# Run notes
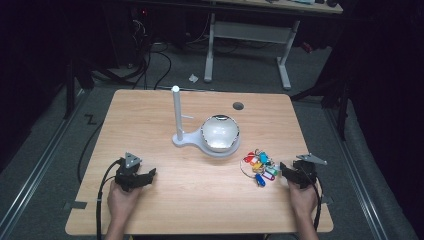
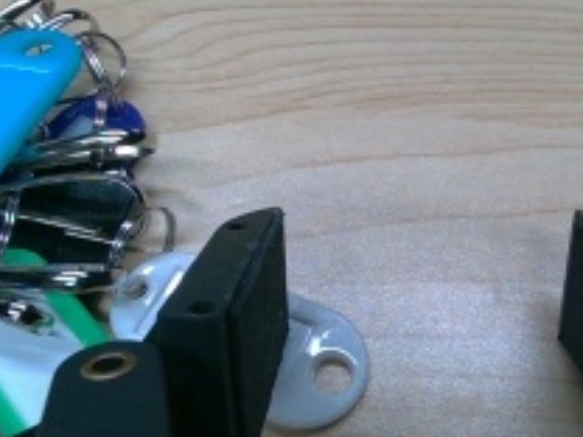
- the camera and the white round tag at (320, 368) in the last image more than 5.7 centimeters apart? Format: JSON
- {"result": true}
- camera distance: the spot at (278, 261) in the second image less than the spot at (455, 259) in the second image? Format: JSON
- {"result": true}
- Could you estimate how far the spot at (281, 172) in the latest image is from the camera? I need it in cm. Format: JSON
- {"result_cm": 13.1}
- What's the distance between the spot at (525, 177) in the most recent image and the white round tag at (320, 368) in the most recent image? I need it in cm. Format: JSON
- {"result_cm": 5.8}
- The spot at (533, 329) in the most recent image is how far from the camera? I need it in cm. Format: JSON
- {"result_cm": 10.6}
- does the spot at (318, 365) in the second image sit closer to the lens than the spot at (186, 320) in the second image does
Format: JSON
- {"result": false}
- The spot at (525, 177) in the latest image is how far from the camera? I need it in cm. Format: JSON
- {"result_cm": 12.2}
